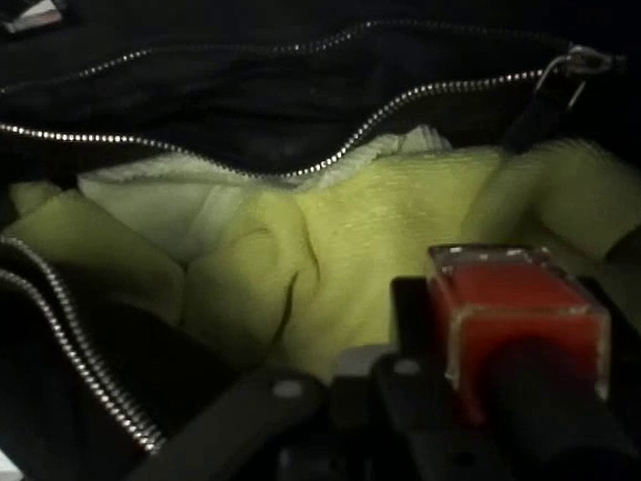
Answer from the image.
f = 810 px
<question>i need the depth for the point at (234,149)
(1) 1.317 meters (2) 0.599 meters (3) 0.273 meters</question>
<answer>(3)</answer>
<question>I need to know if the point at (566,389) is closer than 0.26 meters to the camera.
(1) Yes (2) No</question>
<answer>(1)</answer>
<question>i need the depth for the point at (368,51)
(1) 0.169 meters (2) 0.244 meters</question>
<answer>(2)</answer>
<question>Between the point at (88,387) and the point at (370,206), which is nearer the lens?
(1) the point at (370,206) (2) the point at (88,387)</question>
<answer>(2)</answer>
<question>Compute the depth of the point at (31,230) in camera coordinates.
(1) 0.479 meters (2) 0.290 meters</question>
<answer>(2)</answer>
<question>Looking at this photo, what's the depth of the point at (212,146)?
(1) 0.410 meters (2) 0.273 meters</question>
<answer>(2)</answer>
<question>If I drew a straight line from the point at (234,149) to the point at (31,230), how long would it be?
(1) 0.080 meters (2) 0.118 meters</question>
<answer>(1)</answer>
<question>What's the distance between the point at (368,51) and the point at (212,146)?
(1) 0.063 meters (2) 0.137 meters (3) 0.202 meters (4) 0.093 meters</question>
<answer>(1)</answer>
